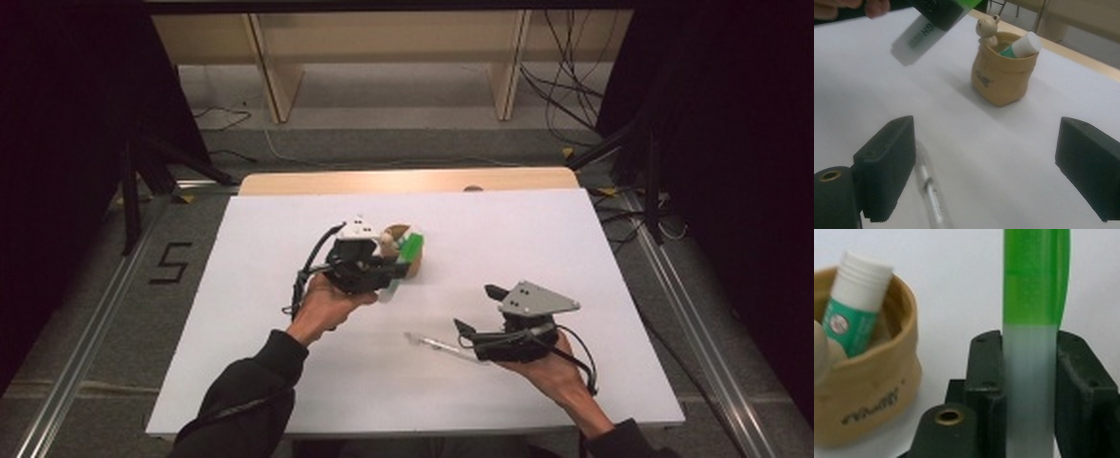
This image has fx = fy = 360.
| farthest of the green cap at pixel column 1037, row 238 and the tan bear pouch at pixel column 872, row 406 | The tan bear pouch |
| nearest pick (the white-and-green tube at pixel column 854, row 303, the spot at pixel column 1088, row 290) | The white-and-green tube at pixel column 854, row 303 |
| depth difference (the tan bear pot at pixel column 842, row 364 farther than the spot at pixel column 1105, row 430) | 0.09 meters |
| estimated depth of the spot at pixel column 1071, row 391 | 0.08 meters |
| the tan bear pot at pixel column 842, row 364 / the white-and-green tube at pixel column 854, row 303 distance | 0.03 meters |
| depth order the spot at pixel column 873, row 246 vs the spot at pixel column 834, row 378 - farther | The spot at pixel column 873, row 246 |
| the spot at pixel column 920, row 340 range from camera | 0.27 meters |
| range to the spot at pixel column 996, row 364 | 0.09 meters |
